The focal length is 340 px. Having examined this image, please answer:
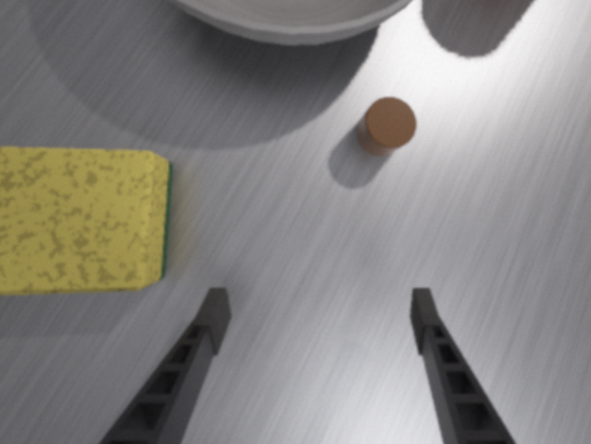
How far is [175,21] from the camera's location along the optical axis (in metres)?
0.185

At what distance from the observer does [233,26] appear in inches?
5.38

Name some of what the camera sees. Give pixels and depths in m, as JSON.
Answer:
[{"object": "sponge", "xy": [29, 222], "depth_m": 0.156}, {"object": "cylinder", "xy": [387, 127], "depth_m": 0.164}]

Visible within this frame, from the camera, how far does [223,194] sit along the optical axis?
0.613ft

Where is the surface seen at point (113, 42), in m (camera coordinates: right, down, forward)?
(-0.097, -0.097, 0.184)

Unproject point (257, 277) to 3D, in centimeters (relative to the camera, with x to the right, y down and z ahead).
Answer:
(-1.8, 2.7, 18.8)

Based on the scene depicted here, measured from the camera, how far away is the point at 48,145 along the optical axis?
0.605 ft

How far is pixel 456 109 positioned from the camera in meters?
0.190

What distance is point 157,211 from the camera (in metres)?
0.168

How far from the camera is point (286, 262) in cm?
18.8

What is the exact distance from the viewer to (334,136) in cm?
18.8
